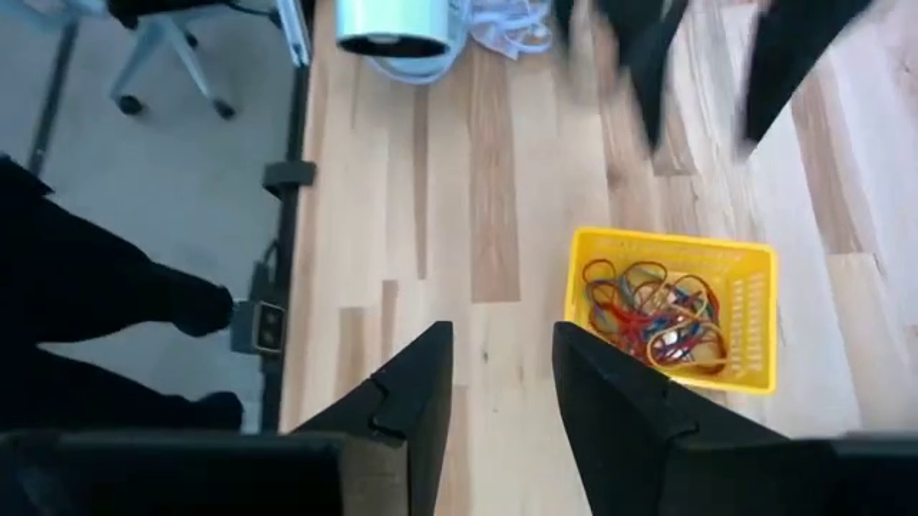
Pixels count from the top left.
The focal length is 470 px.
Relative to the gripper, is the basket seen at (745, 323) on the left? No
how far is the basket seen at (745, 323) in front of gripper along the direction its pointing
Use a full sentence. The along-axis distance from the fingertips to the basket seen at (745, 323) works out to 235 mm.
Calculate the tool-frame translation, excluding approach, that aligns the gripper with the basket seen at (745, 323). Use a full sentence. The in-plane displacement from the gripper axis to the basket seen at (745, 323) amounts to 218 mm right and 122 mm down.
